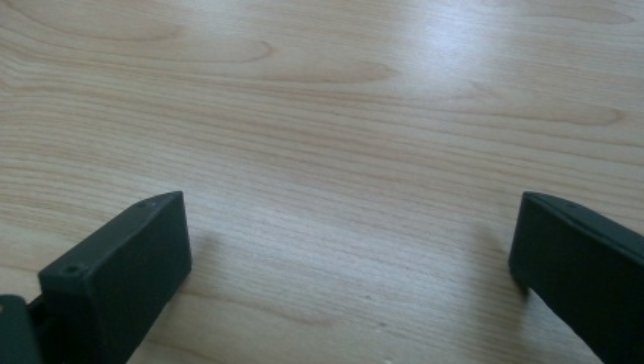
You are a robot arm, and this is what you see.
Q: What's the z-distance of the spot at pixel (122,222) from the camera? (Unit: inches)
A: 2.7
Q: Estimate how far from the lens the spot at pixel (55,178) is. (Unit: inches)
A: 4.3
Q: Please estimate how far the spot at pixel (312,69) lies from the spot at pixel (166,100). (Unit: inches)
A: 2.2
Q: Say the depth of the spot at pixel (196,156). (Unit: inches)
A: 4.4
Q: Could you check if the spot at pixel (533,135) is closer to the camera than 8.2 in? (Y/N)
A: Y
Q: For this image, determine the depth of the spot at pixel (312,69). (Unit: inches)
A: 5.2
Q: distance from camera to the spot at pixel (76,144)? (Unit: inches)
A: 4.5
